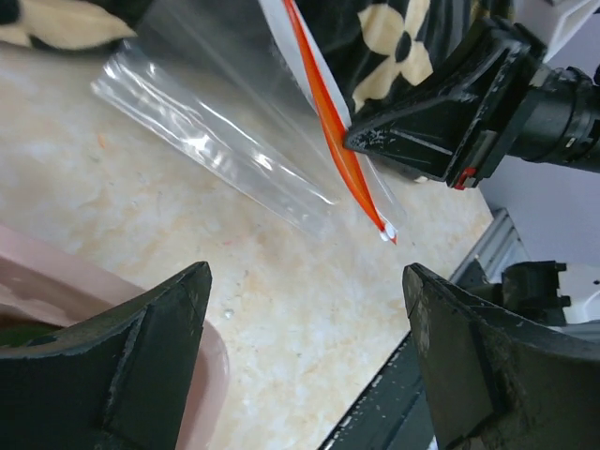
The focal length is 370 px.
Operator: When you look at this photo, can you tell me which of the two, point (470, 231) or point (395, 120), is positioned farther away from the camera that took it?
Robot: Point (470, 231) lies farther out.
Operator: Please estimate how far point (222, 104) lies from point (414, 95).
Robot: 21.8 cm or so.
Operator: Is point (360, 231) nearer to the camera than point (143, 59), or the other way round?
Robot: The nearer one is point (143, 59).
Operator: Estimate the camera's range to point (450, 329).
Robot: The camera is 10.1 cm from point (450, 329).
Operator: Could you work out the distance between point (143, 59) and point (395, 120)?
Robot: I'd say 23.5 cm.
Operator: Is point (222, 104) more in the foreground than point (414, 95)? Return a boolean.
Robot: false
